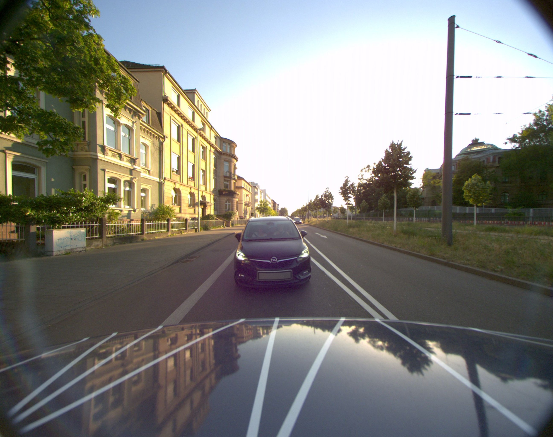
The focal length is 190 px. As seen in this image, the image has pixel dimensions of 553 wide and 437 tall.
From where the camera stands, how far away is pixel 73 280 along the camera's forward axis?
205 inches

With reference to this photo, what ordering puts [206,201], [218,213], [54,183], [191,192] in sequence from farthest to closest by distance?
1. [218,213]
2. [206,201]
3. [191,192]
4. [54,183]

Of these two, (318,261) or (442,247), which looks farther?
(442,247)

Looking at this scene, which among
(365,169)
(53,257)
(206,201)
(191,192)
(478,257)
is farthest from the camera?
(365,169)

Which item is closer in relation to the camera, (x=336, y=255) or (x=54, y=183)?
(x=336, y=255)

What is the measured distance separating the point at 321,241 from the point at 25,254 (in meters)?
13.2

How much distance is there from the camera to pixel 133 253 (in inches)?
348

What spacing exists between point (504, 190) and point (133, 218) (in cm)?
8664

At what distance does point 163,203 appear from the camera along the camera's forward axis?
1935 cm

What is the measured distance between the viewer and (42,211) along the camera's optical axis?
274 inches

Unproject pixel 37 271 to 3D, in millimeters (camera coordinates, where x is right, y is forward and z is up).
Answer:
(-7230, 5858, -1517)

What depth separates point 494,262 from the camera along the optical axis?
5.82 meters

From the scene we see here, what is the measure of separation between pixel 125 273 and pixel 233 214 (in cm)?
2608

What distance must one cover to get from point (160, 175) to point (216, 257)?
14.9 m

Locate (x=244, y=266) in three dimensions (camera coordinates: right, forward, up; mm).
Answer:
(-660, 3895, -917)

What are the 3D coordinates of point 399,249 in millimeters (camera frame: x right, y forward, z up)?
(5210, 8296, -1251)

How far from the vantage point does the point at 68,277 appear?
17.9 feet

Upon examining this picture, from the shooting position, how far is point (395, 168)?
459 inches

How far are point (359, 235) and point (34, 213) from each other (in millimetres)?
16212

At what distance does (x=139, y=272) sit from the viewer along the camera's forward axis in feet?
20.4

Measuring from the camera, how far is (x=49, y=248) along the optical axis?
7.05 metres

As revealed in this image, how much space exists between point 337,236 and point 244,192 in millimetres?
44270

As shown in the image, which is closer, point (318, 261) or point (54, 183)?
point (318, 261)
